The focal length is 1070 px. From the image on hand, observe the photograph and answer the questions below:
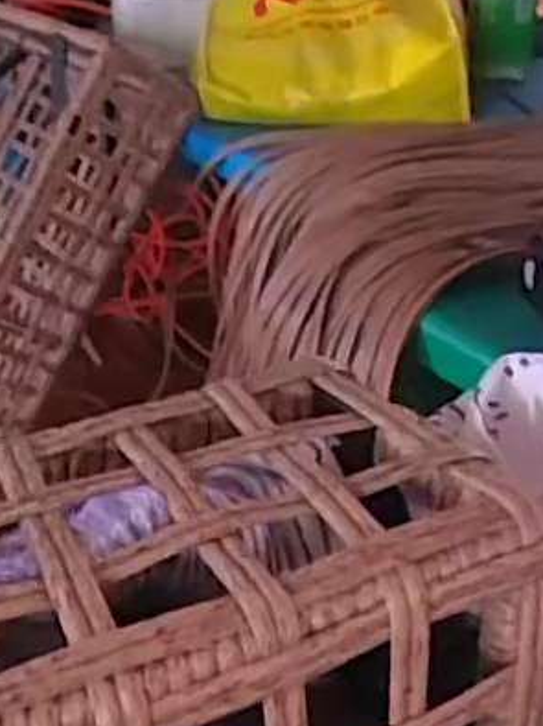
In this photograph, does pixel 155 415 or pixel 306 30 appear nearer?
pixel 155 415

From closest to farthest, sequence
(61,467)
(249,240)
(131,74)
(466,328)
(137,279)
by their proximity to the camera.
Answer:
(61,467) → (466,328) → (249,240) → (131,74) → (137,279)

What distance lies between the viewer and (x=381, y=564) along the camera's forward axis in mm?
270

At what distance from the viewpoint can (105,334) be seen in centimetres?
180.0

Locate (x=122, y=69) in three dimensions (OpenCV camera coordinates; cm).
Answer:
(-15.6, -30.7, 112.0)

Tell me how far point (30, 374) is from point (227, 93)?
38.2cm

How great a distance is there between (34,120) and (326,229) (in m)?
0.676

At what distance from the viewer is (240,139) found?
113.8 centimetres

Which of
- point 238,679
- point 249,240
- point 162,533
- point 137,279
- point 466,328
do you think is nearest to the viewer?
point 238,679

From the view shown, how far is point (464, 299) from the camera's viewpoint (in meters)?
0.777

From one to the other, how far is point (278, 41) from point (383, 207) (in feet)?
1.162

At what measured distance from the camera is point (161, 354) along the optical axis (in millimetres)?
1808

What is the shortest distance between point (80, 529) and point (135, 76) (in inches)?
36.54

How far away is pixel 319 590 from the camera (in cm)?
26.3

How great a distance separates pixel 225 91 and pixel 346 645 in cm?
95.6

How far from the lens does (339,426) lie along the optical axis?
1.131 feet

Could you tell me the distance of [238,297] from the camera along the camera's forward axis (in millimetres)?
1035

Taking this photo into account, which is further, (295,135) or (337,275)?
(295,135)

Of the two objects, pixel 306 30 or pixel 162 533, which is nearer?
pixel 162 533

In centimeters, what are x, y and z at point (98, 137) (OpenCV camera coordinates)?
(-18.5, -24.1, 114.2)

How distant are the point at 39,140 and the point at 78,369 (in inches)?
15.50

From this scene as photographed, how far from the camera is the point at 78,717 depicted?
0.235 metres

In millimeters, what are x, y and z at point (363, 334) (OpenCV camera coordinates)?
(71, -22, 820)
